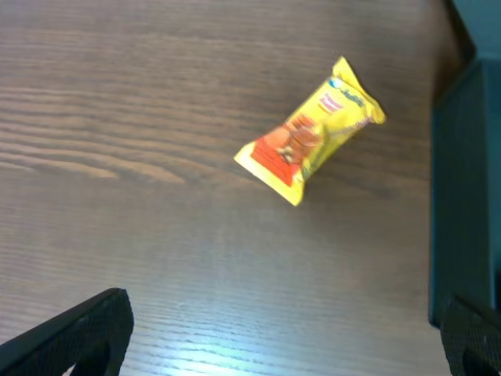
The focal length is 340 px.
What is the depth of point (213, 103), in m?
0.31
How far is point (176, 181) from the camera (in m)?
0.29
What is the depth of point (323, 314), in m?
0.27
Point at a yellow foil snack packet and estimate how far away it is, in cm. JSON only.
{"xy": [285, 156], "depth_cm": 26.5}
